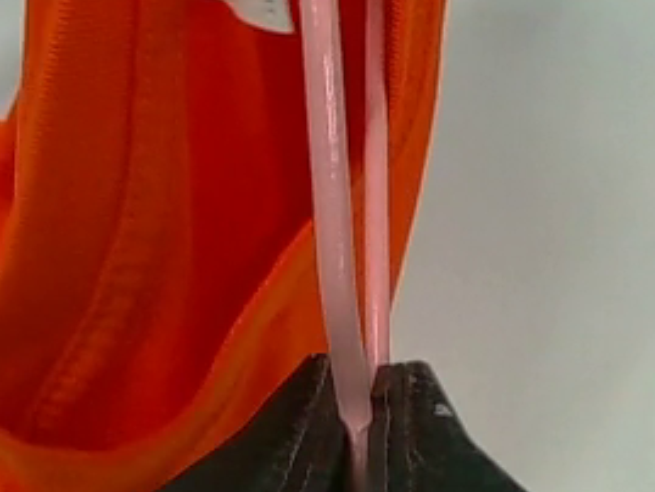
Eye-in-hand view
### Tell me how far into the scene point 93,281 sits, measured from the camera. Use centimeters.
18 centimeters.

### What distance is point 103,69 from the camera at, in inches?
6 inches.

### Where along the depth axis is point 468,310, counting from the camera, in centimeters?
45 centimeters.

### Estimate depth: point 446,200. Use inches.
19 inches.

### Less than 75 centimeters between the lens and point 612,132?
Yep.

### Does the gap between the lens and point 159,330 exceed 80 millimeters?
Yep.

